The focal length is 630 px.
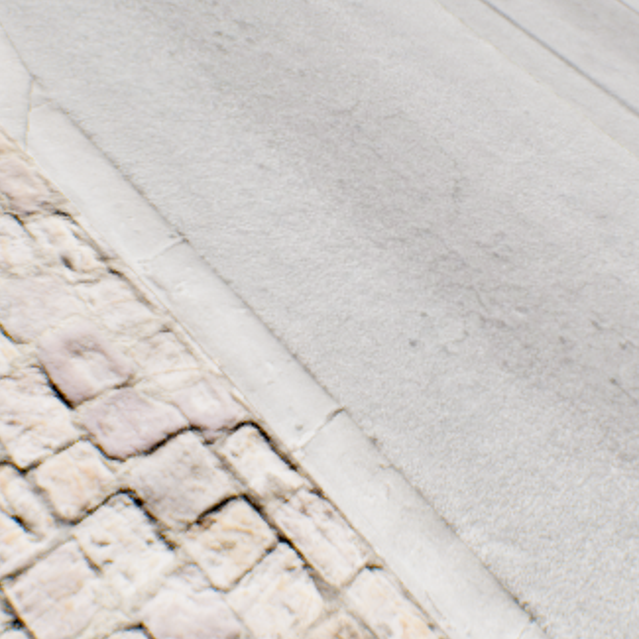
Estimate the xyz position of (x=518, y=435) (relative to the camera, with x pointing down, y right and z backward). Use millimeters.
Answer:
(650, 1157, -3642)

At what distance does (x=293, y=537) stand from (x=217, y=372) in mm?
884

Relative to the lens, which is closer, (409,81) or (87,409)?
(87,409)

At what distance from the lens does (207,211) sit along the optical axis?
156 inches

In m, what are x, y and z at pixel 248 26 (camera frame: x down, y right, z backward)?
(-2.51, -0.60, -5.17)

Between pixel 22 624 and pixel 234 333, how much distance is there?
1497 mm

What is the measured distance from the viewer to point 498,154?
514 cm

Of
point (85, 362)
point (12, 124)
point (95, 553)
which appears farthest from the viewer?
point (12, 124)

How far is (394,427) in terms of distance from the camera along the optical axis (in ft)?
11.4

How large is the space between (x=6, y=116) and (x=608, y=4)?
25.3 feet

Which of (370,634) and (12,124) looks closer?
(370,634)

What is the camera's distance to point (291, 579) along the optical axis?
2.95m

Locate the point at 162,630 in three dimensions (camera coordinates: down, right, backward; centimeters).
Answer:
(117, -58, -274)

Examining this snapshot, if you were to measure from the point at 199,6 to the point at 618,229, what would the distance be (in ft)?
13.2

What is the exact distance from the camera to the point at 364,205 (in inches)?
171

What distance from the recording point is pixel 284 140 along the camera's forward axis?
450 centimetres

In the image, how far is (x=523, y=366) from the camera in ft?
12.9

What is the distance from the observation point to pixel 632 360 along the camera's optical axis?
4211 mm

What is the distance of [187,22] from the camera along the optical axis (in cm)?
497

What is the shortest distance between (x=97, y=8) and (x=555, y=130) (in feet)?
13.4

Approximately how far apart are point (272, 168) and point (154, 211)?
2.94 feet

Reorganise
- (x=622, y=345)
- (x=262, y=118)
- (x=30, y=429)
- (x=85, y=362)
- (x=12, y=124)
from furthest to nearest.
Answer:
(x=262, y=118) > (x=622, y=345) > (x=12, y=124) > (x=85, y=362) > (x=30, y=429)

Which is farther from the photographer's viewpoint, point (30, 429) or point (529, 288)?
point (529, 288)
